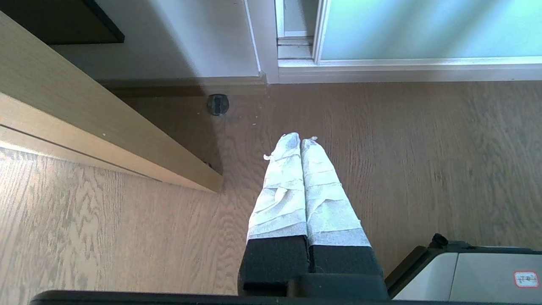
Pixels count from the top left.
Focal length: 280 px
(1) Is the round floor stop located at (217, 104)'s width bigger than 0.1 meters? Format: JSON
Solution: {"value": false}
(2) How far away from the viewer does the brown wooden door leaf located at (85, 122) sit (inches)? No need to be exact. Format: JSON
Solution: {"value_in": 9}
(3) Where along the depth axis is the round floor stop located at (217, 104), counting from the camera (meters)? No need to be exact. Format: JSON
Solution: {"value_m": 0.76}
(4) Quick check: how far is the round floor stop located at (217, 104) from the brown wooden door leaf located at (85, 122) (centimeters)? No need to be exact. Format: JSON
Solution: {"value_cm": 54}
